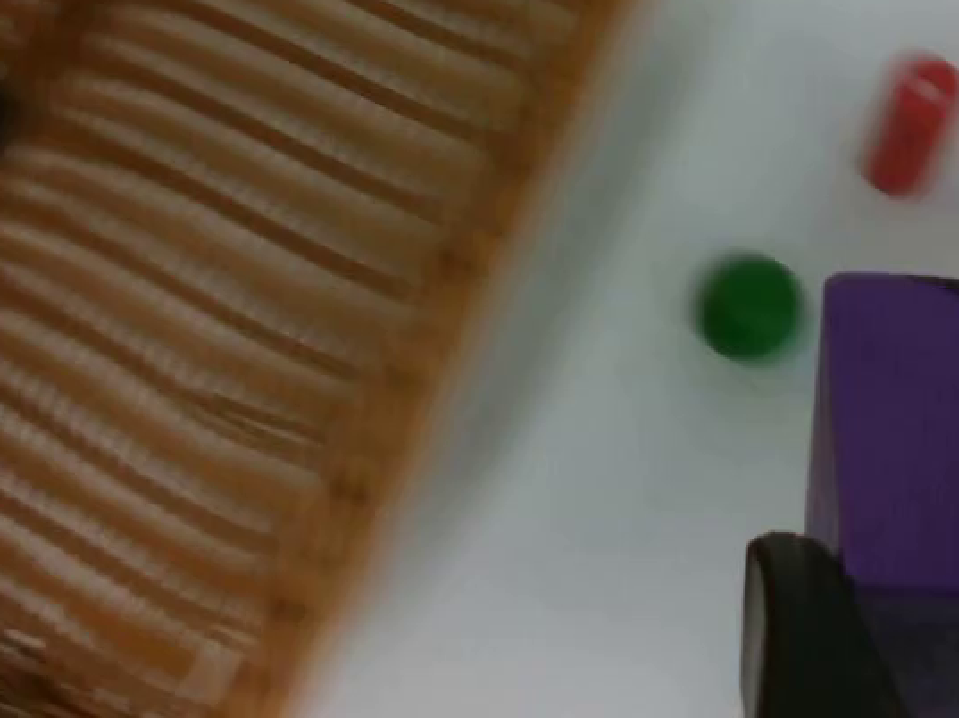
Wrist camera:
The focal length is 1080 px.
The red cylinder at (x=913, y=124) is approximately 3.0 cm in width.
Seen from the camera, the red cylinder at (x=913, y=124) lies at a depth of 43.2 cm.
